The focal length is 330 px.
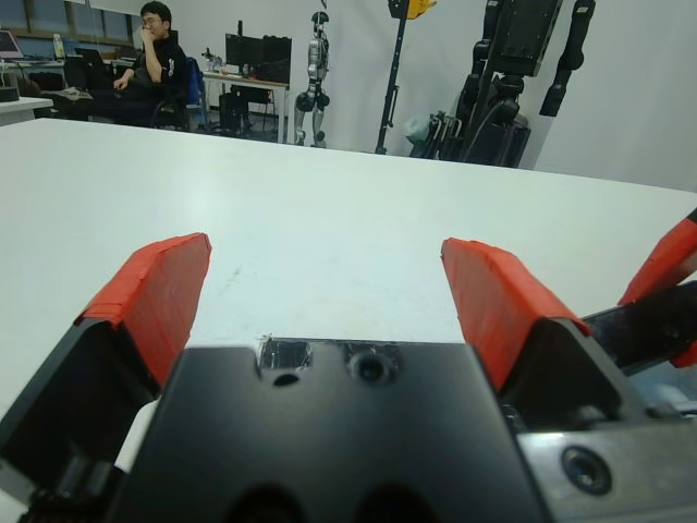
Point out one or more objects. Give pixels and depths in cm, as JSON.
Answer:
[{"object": "person", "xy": [153, 55], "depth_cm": 213.7}]

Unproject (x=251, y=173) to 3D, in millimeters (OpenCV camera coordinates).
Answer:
(-109, -141, 457)

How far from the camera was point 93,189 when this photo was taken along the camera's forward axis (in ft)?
1.130

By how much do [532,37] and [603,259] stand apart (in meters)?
1.521

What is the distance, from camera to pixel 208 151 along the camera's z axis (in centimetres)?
54.2

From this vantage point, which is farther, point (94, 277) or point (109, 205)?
point (109, 205)

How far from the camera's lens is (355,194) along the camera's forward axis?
420 mm

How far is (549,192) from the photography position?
1.773 feet

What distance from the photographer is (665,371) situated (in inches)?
7.32

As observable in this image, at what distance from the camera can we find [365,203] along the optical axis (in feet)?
1.299

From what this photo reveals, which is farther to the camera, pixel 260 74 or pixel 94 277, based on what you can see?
pixel 260 74

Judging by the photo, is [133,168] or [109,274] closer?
[109,274]

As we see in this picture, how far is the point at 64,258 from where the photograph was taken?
0.226 meters

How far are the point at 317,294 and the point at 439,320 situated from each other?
8.0 centimetres

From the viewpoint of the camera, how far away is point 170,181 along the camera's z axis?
39.0cm

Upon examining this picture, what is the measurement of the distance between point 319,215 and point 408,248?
0.338ft

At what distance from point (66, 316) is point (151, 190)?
223 millimetres

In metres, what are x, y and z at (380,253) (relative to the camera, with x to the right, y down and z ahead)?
(0.044, -0.019, 0.282)
